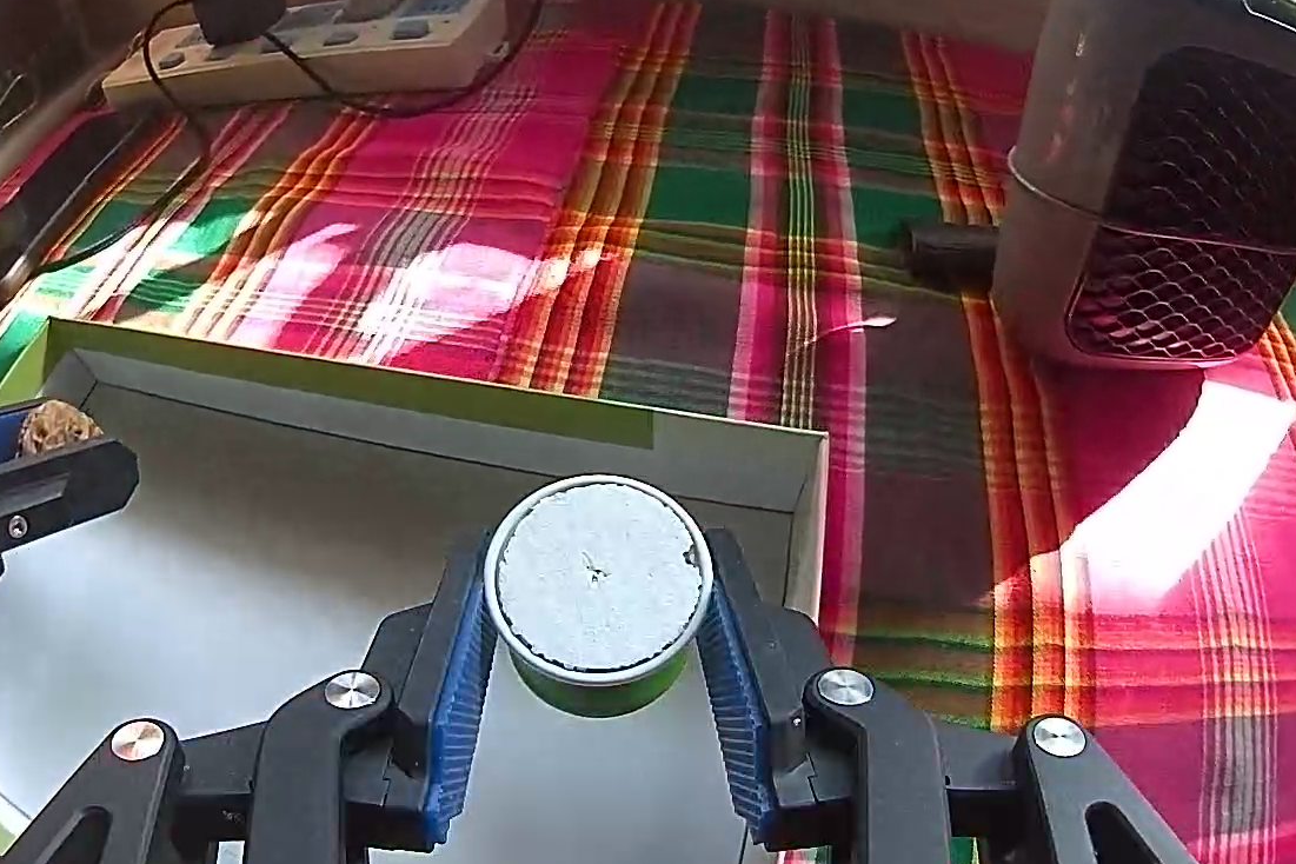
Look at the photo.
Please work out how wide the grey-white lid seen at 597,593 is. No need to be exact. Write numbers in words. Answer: three centimetres
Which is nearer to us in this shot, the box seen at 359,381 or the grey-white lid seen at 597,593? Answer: the grey-white lid
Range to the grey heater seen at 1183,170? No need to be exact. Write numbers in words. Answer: thirteen centimetres
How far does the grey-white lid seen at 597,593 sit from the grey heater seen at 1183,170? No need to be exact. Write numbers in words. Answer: seventeen centimetres
